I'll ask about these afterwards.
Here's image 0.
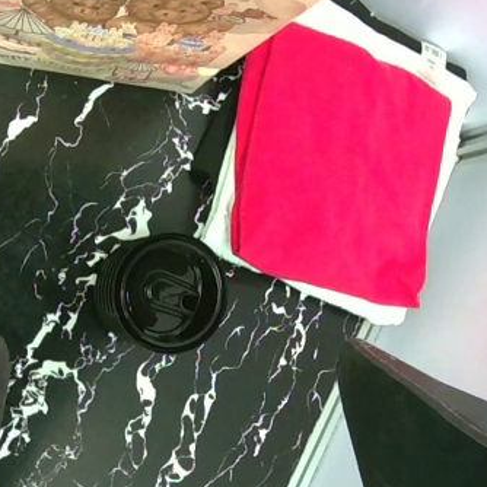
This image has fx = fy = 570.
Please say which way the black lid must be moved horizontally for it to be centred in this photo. right
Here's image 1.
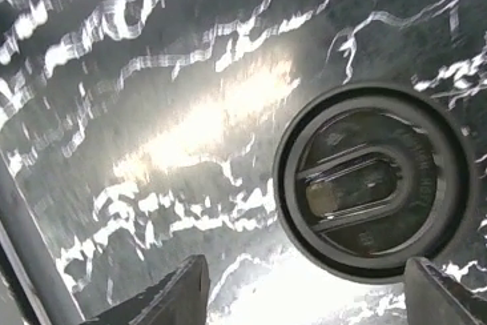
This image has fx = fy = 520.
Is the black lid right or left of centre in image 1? right
